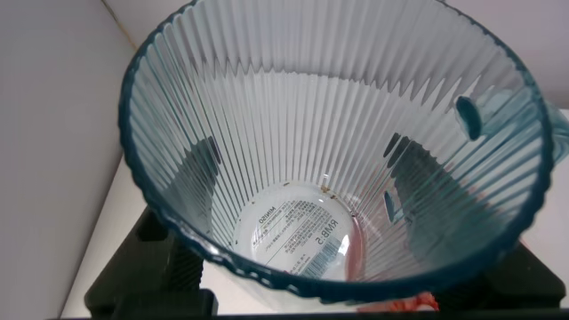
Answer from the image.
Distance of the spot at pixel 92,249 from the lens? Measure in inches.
Around 13.0 inches
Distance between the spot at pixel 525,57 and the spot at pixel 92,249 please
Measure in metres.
Around 0.567 metres
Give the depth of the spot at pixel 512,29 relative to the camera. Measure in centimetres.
Around 32.0 centimetres
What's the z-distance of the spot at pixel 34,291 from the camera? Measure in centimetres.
Around 27.3 centimetres
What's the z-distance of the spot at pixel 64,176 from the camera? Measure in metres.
Around 0.304 metres
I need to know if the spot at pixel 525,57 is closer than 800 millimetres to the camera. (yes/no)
Yes
